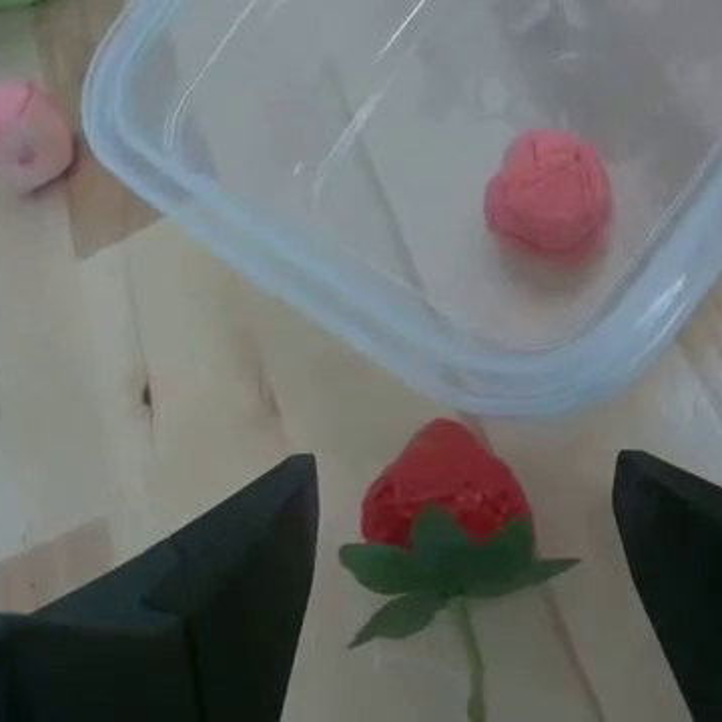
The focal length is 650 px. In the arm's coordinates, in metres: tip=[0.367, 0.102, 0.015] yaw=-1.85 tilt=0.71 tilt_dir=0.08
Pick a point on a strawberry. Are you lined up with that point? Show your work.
Strawberry: at (444, 488)
Spot straight below the gripper: (477, 480)
Offset right in the image ≈ -0.006 m
Offset up in the image ≈ -0.002 m
Image right, in the arm's axes = (cos(yaw), sin(yaw)) = (cos(-1.85), sin(-1.85)) = (-0.276, -0.961)
Image up, in the arm's axes = (-sin(yaw), cos(yaw)) = (0.961, -0.276)
Move = offset right · image right + offset up · image up = -0.006 · (-0.276, -0.961) + (-0.002) · (0.961, -0.276) = (0.000, 0.006) m
Target = tip + move = (0.367, 0.102) + (0.000, 0.006) = (0.367, 0.108) m
Length of the move = √(0.000² + 0.006²) = 0.006 m
Lined up (within 0.02 m)? 0.006 < 0.02, so yes
